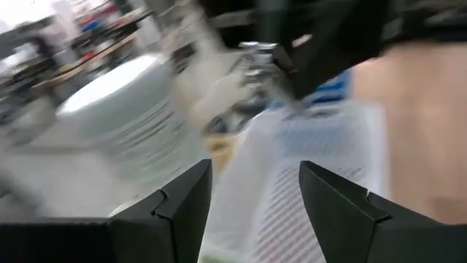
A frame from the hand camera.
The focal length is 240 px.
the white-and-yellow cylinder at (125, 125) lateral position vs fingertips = 10.7cm to the left
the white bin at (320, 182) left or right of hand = right
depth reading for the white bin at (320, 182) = 8.4cm
